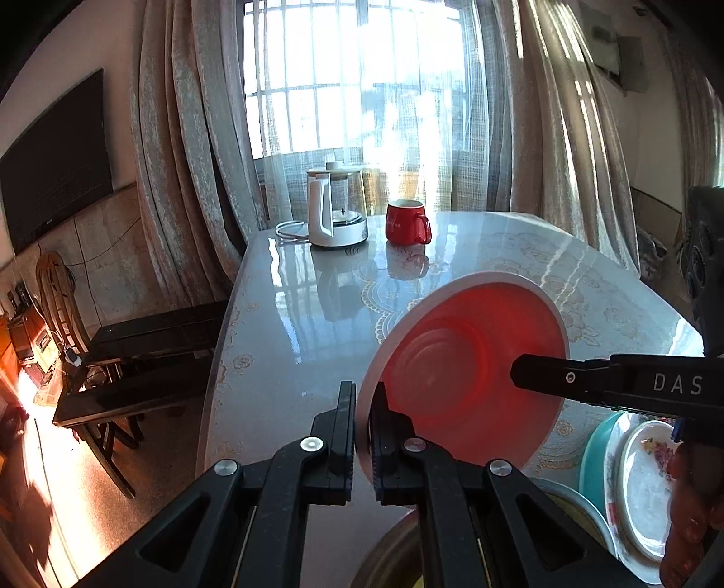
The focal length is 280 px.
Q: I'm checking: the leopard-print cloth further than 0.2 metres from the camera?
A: no leopard-print cloth visible
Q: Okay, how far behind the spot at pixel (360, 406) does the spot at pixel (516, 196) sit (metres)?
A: 0.866
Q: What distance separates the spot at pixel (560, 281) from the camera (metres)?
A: 0.449
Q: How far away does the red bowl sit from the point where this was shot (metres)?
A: 0.150
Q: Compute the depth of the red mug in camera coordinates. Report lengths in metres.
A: 0.543
